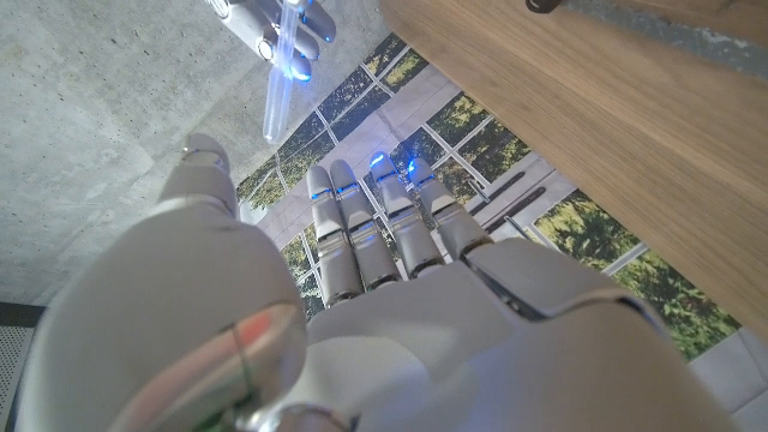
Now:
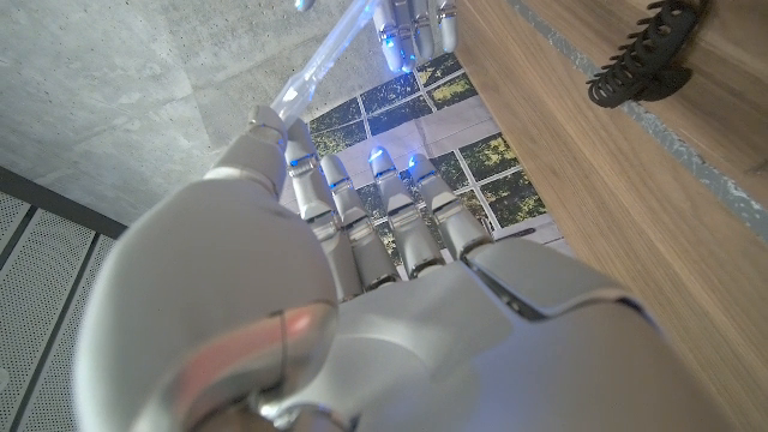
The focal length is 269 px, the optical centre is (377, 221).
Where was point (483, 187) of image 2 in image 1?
[460, 150]
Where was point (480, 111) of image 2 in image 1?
[436, 78]
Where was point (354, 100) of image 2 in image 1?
[313, 114]
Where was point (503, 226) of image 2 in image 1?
[491, 180]
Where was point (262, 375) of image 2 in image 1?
moved
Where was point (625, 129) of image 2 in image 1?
[576, 27]
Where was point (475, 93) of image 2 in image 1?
[426, 62]
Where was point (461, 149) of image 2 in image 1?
[428, 122]
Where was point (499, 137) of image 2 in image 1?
[462, 96]
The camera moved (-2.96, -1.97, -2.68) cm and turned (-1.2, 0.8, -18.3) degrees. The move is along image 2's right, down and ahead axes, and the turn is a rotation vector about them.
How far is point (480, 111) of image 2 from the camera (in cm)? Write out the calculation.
In image 1: (436, 78)
Lens distortion: small, but non-square pixels can throw off triangulation
Estimated depth ~ 70.9 cm
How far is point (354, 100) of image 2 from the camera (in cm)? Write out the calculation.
In image 1: (313, 114)
Lens distortion: small, but non-square pixels can throw off triangulation
Estimated depth ~ 91.7 cm
